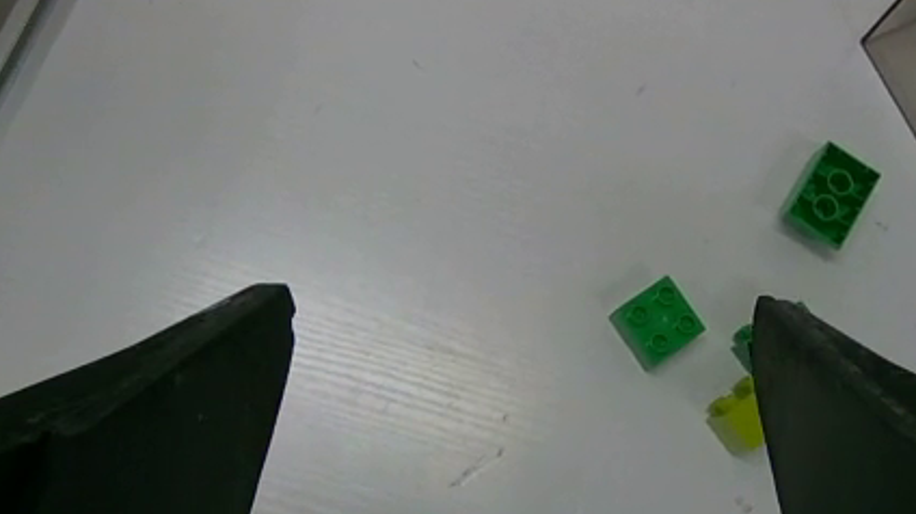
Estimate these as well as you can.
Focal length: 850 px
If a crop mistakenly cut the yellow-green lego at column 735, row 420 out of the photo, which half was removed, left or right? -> right
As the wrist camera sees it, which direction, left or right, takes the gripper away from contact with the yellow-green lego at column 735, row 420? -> left
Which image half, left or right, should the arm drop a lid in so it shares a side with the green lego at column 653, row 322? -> right
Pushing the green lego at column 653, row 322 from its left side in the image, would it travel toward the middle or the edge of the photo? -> the edge
